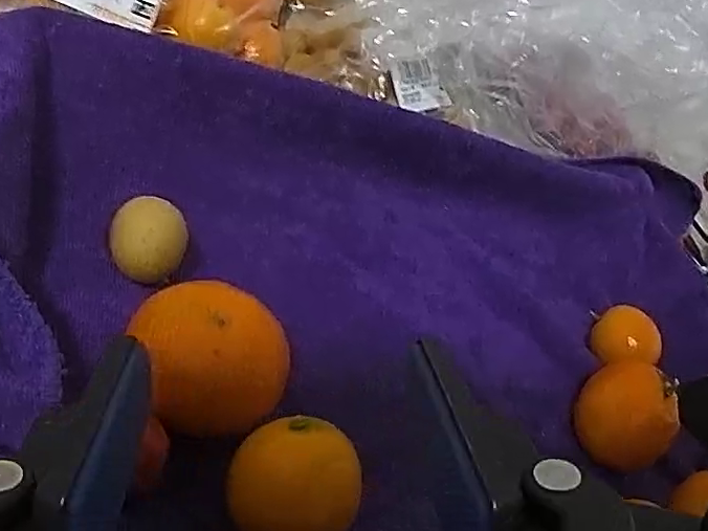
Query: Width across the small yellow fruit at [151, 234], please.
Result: roughly 23 mm
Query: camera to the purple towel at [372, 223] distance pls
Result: roughly 258 mm
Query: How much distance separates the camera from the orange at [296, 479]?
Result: roughly 128 mm
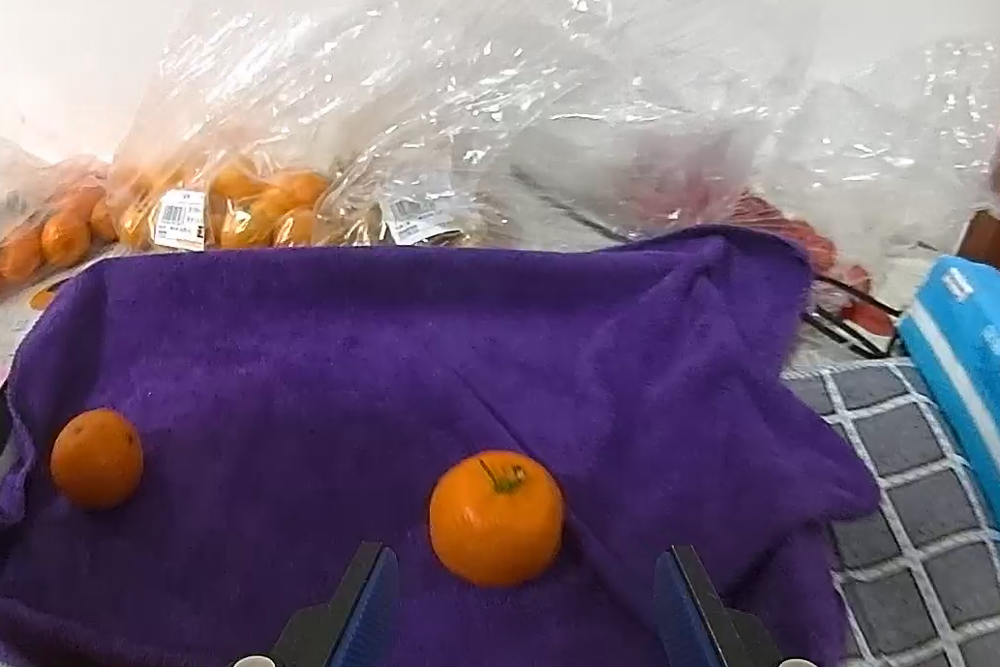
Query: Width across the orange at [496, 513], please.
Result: roughly 41 mm
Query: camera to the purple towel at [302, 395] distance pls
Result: roughly 245 mm
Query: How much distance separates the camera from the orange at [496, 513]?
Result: roughly 171 mm
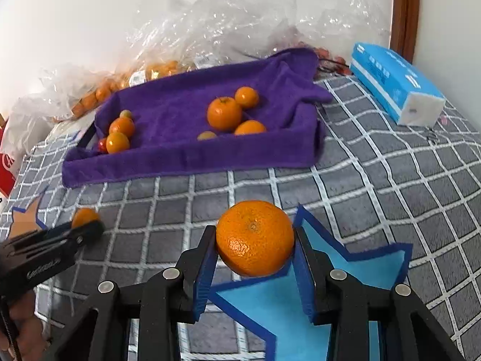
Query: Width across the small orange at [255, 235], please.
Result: roughly 38 mm
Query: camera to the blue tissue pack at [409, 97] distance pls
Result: roughly 205 mm
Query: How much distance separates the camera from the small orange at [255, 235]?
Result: roughly 99 mm
